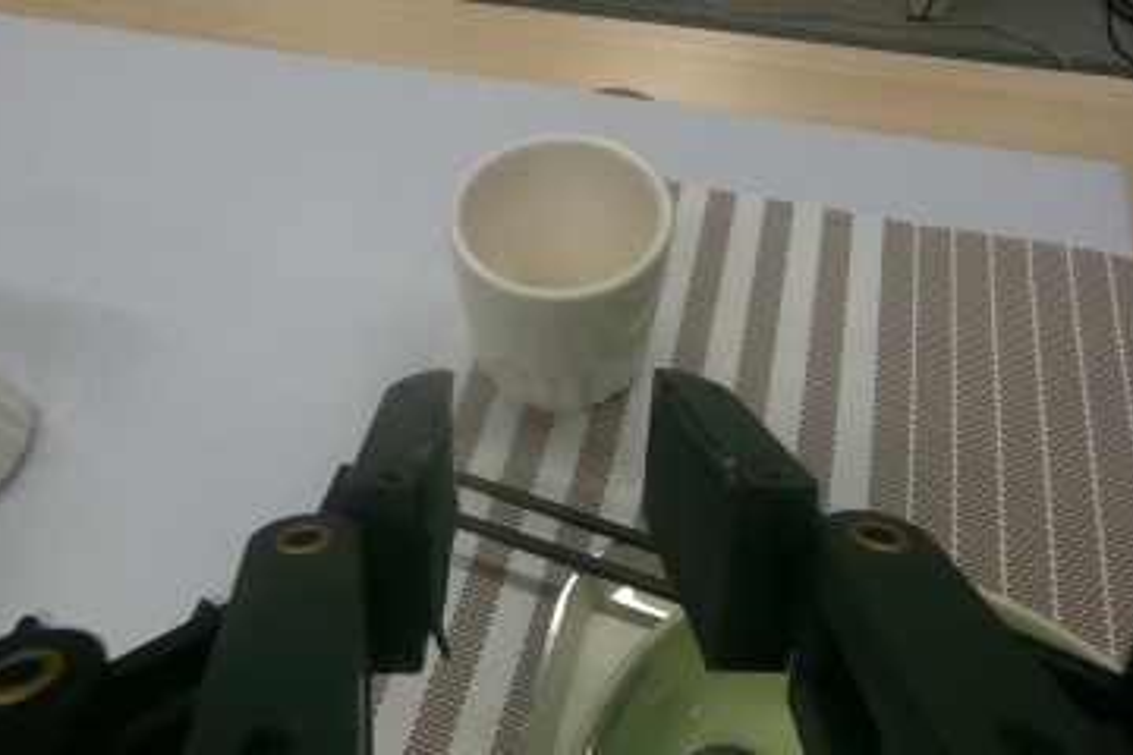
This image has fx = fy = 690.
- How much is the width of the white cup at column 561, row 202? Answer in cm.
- 5.6 cm
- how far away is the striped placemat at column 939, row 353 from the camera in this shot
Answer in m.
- 0.235 m
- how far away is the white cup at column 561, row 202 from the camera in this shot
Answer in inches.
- 8.8 in
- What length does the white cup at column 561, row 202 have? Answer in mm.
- 85 mm
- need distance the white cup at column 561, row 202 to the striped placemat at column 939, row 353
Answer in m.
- 0.142 m
